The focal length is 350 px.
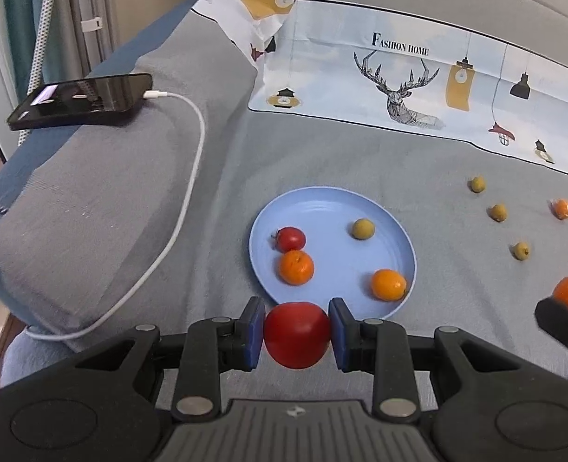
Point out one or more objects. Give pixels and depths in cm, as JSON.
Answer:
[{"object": "red fruit", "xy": [297, 334], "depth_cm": 12.7}, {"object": "blue plate", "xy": [261, 231], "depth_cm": 40.6}]

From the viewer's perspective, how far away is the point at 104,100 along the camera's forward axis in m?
0.278

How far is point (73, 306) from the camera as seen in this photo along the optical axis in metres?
0.194

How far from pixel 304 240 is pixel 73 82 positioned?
327 mm

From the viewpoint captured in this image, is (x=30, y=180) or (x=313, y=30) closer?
(x=30, y=180)

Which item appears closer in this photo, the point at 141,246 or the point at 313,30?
the point at 141,246

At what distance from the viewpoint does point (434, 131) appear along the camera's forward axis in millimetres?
614

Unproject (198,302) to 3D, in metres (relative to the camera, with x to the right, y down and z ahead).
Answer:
(-0.092, 0.077, 0.357)

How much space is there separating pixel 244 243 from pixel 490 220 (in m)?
0.385

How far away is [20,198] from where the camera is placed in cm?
19.5

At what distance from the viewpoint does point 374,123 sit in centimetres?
60.8

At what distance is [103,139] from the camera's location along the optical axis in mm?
266

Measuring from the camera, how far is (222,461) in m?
0.047

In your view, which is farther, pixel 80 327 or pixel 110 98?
pixel 110 98

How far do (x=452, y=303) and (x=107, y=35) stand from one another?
1059mm

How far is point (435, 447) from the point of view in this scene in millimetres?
48

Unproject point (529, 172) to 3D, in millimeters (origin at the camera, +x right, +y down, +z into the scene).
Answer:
(509, -120, 578)

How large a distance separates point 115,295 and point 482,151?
2.183 ft
